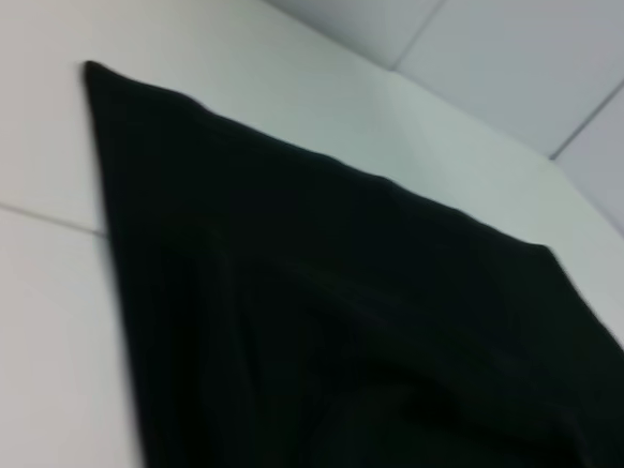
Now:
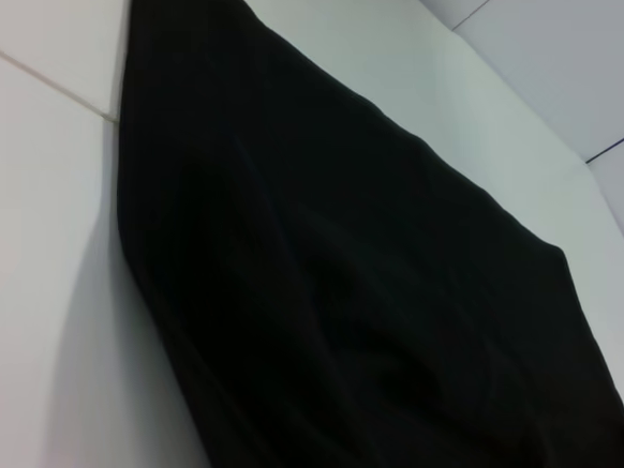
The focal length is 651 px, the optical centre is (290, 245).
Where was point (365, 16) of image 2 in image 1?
[306, 81]
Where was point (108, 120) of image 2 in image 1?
[98, 236]
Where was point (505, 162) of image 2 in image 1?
[471, 178]
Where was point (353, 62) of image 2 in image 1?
[305, 125]
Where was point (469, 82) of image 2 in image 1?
[418, 114]
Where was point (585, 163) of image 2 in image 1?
[550, 159]
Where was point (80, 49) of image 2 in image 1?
[58, 180]
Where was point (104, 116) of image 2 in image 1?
[93, 233]
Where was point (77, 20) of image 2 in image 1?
[50, 156]
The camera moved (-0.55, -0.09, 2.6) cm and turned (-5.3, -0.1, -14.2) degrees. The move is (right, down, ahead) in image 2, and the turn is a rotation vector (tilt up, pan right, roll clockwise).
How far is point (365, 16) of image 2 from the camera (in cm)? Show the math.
Match in image 1: (306, 81)
Lens distortion: small
With the camera's turn undone = (306, 81) rotated by (5.3, 0.1, 14.2) degrees = (356, 25)
Parallax in x = 356 - 365 = -9 px, too small to triangulate
Depth ≈ 65.1 cm
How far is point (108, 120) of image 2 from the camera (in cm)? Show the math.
Match in image 1: (98, 236)
Lens distortion: small
With the camera's turn undone = (98, 236) rotated by (5.3, 0.1, 14.2) degrees = (113, 129)
Parallax in y = 129 - 120 = 9 px, too small to triangulate
Depth ≈ 29.7 cm
